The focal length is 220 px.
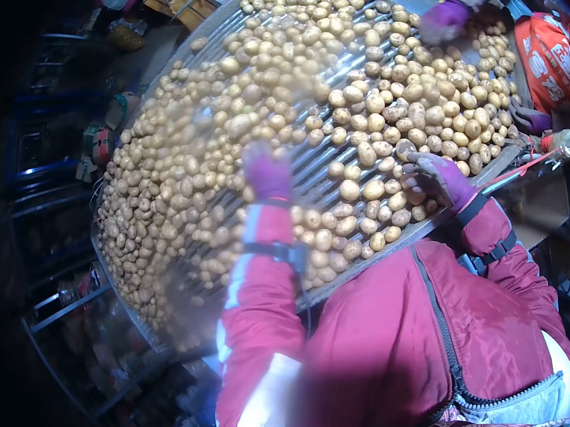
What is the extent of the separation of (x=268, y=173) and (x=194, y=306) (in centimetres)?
62.5

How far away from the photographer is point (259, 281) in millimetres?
344

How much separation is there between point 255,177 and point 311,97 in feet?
0.830

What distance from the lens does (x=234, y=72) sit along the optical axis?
0.541 metres

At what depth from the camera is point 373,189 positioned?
458 mm

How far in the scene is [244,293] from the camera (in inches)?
12.91

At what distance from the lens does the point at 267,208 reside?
0.401 m

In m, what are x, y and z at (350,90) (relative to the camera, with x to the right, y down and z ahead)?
(0.143, -0.282, 0.425)

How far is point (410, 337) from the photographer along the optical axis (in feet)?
0.509

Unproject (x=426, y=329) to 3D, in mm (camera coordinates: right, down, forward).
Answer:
(130, 110, 152)

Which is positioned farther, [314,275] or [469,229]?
[314,275]

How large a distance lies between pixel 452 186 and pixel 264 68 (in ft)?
1.692

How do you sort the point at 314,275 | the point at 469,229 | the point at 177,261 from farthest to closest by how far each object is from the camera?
1. the point at 177,261
2. the point at 314,275
3. the point at 469,229

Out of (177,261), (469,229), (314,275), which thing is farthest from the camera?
(177,261)

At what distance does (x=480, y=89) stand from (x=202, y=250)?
95.8cm

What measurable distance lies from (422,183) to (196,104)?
68.6 centimetres

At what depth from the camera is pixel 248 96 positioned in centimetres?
50.7

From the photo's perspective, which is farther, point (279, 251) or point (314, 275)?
point (314, 275)

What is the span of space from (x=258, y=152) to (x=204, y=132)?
0.272m

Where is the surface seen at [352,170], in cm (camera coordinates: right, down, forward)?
(15.4, -9.9, 47.9)

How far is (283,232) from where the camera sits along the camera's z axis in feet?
1.306

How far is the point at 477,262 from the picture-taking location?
0.258 metres
